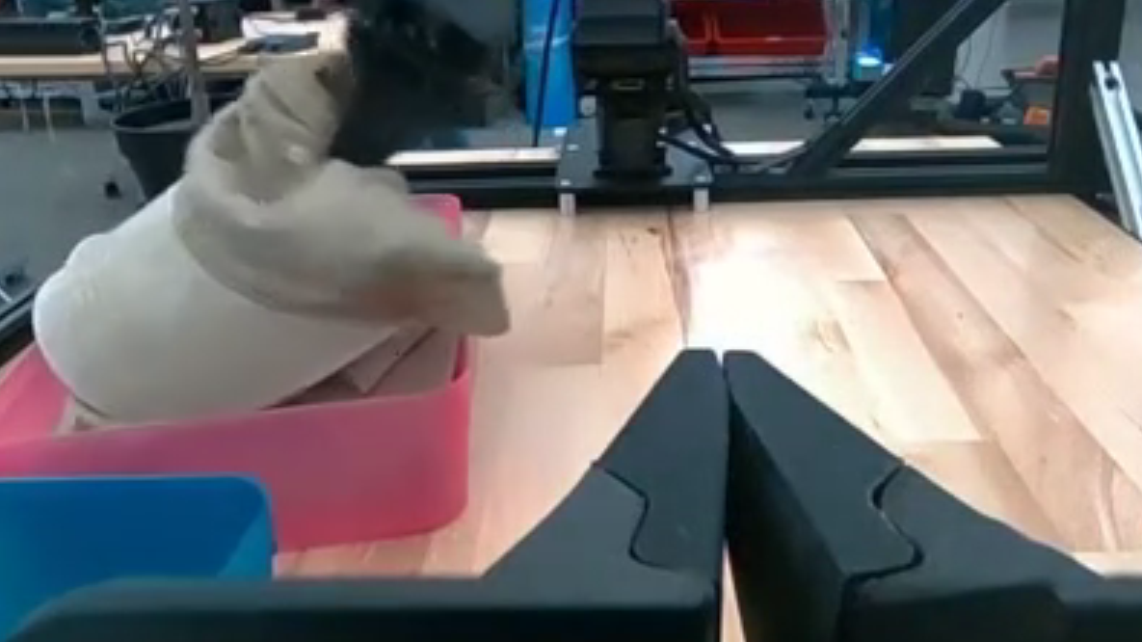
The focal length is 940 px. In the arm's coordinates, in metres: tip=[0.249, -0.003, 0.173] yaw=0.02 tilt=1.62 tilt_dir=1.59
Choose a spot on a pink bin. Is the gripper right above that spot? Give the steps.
Pink bin: at (331, 452)
Where the gripper would land: below the image
Offset right in the image: about -0.133 m
Offset up in the image: about 0.231 m
Image right, in the arm's axes = (cos(yaw), sin(yaw)) = (cos(0.02), sin(0.02)) = (1.000, 0.020)
Image up, in the arm's axes = (-sin(yaw), cos(yaw)) = (-0.020, 1.000)
Move = offset right * image right + offset up * image up = -0.133 * (1.000, 0.020) + 0.231 * (-0.020, 1.000) = (-0.138, 0.228) m
Target = tip + move = (0.249, -0.003) + (-0.138, 0.228) = (0.111, 0.225) m
Distance to move = sqrt((-0.138)^2 + 0.228^2) = 0.267 m
Lined up (within 0.02 m)? 0.267 >= 0.02, so no
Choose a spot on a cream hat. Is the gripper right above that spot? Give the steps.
Cream hat: at (255, 273)
Where the gripper would land: below the image
Offset right in the image: about -0.164 m
Offset up in the image: about 0.253 m
Image right, in the arm's axes = (cos(yaw), sin(yaw)) = (cos(0.02), sin(0.02)) = (1.000, 0.020)
Image up, in the arm's axes = (-sin(yaw), cos(yaw)) = (-0.020, 1.000)
Move = offset right * image right + offset up * image up = -0.164 * (1.000, 0.020) + 0.253 * (-0.020, 1.000) = (-0.169, 0.250) m
Target = tip + move = (0.249, -0.003) + (-0.169, 0.250) = (0.080, 0.247) m
Distance to move = sqrt((-0.169)^2 + 0.250^2) = 0.302 m
Lined up (within 0.02 m)? 0.302 >= 0.02, so no
